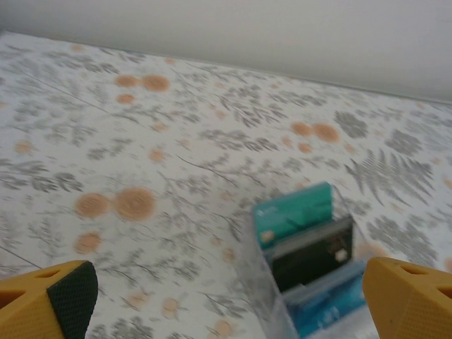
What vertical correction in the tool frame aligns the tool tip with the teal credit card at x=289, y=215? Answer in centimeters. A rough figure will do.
7cm down
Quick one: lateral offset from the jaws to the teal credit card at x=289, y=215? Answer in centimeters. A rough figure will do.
5cm to the right
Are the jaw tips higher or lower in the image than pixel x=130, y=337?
higher
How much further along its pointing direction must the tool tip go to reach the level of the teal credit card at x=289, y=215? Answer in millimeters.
130mm
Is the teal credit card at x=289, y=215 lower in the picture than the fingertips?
no
